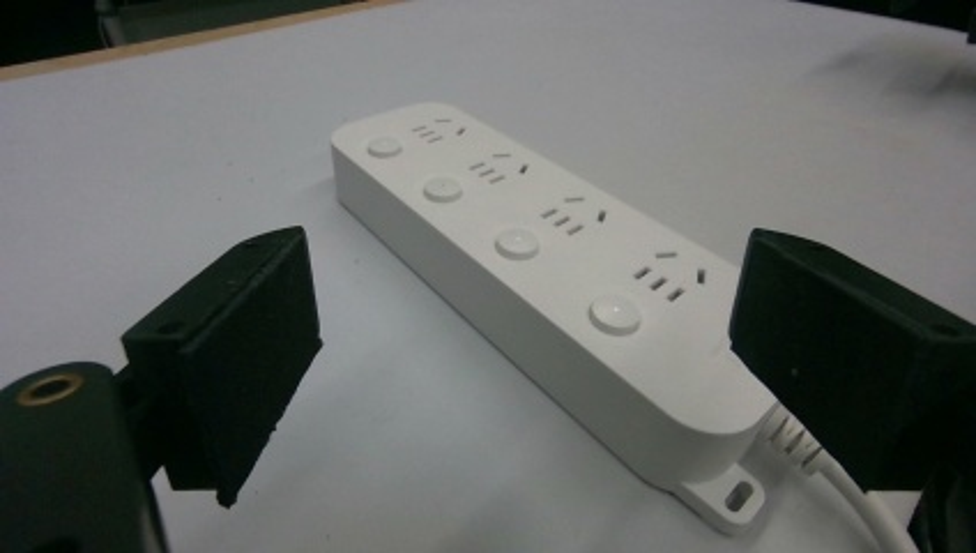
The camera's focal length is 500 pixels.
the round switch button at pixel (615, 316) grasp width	0.6 inches.
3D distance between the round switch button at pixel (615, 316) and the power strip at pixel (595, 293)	0.5 inches.
